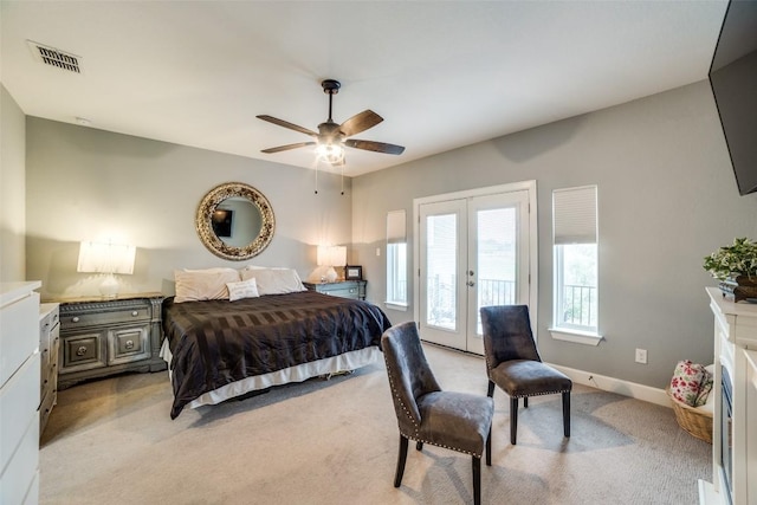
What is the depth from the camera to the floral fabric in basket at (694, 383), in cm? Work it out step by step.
Opposite edges: (699, 364), (683, 404)
True span parallel to the image plane ~ 31.0 cm
Apparent span = sqrt((699 - 683)**2 + (404 - 364)**2) = 43 px
Focal length ~ 320 px
Distance = focal length * true span / apparent span = 320 * 31.0 / 43 = 230.7 cm
